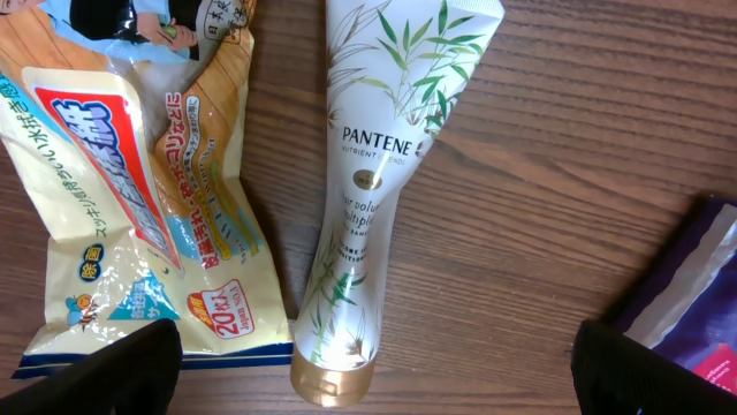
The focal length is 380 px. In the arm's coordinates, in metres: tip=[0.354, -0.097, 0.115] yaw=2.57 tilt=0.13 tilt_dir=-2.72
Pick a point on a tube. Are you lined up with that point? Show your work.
Tube: pixel (408, 45)
Going straight down, the gripper lands at: (356, 232)
Offset right in the image ≈ 0.021 m
Offset up in the image ≈ 0.076 m
Image right, in the arm's axes = (cos(yaw), sin(yaw)) = (cos(2.57), sin(2.57)) = (-0.841, 0.541)
Image up, in the arm's axes = (-sin(yaw), cos(yaw)) = (-0.541, -0.841)
Move = offset right · image right + offset up · image up = 0.021 · (-0.841, 0.541) + 0.076 · (-0.541, -0.841) = (-0.059, -0.053) m
Goal = tip + move = (0.354, -0.097) + (-0.059, -0.053) = (0.295, -0.150) m
Length of the move = √((-0.059)² + (-0.053)²) = 0.079 m
Lined up (within 0.02 m)? 0.079 ≥ 0.02, so no
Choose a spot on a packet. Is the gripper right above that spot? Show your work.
Packet: pixel (123, 80)
Going straight down, the gripper lands at: (356, 232)
Offset right in the image ≈ -0.084 m
Offset up in the image ≈ 0.061 m
Image right, in the arm's axes = (cos(yaw), sin(yaw)) = (cos(2.57), sin(2.57)) = (-0.841, 0.541)
Image up, in the arm's axes = (-sin(yaw), cos(yaw)) = (-0.541, -0.841)
Move = offset right · image right + offset up · image up = -0.084 · (-0.841, 0.541) + 0.061 · (-0.541, -0.841) = (0.038, -0.097) m
Goal = tip + move = (0.354, -0.097) + (0.038, -0.097) = (0.392, -0.194) m
Length of the move = √(0.038² + (-0.097)²) = 0.104 m
Lined up (within 0.02 m)? 0.104 ≥ 0.02, so no
